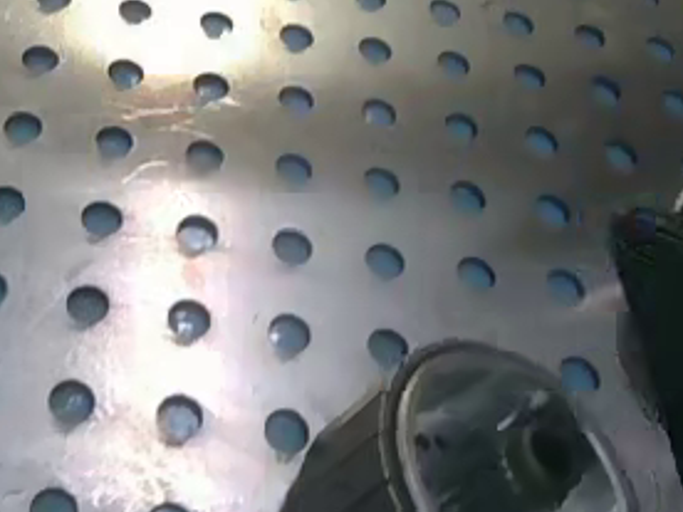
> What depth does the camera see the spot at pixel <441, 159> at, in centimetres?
17.6
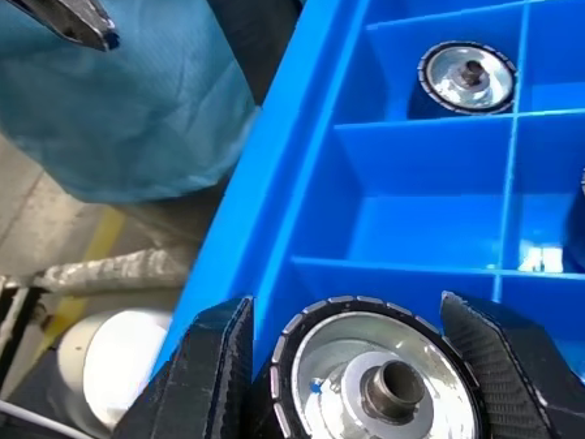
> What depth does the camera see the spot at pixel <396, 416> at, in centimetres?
7.2
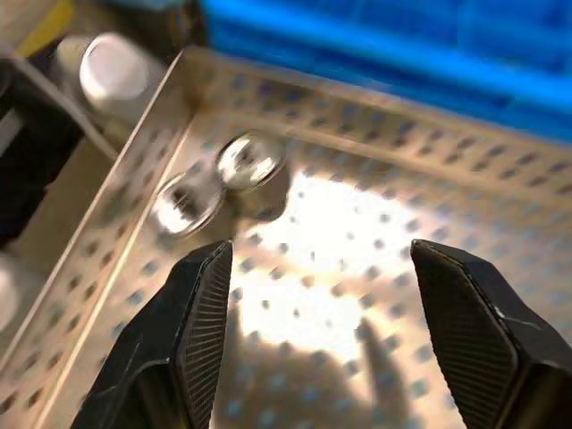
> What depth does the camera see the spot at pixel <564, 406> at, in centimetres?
5.5
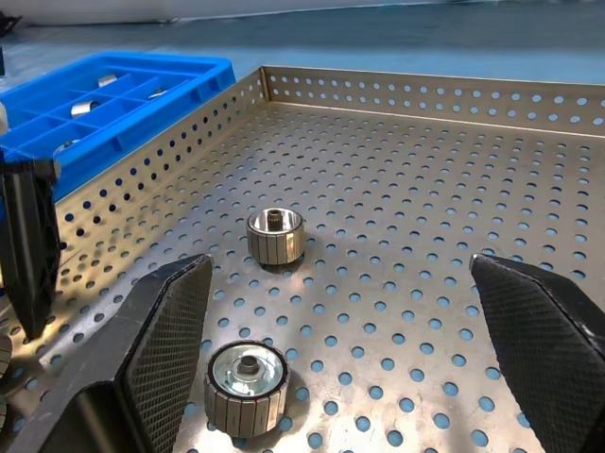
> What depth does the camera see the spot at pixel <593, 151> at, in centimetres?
26.7
